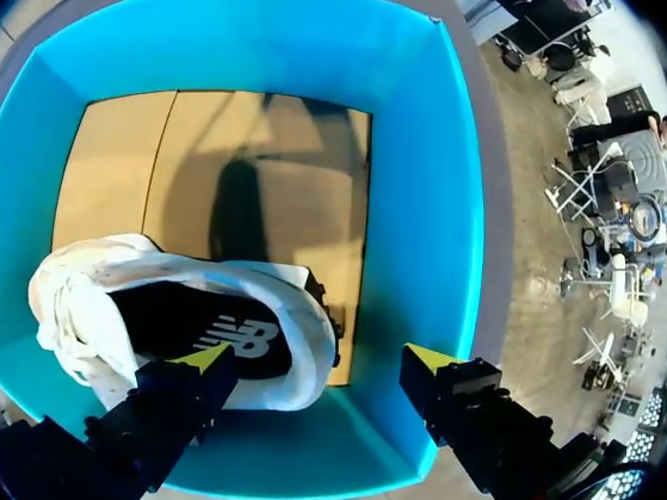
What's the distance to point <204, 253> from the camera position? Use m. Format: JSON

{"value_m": 0.200}

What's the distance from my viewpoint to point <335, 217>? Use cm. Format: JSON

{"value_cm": 22.8}

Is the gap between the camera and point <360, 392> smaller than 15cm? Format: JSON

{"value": false}

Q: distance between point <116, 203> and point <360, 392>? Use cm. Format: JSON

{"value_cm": 29.2}

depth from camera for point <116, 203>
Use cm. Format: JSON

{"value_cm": 17.7}

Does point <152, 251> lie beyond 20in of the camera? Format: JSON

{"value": false}

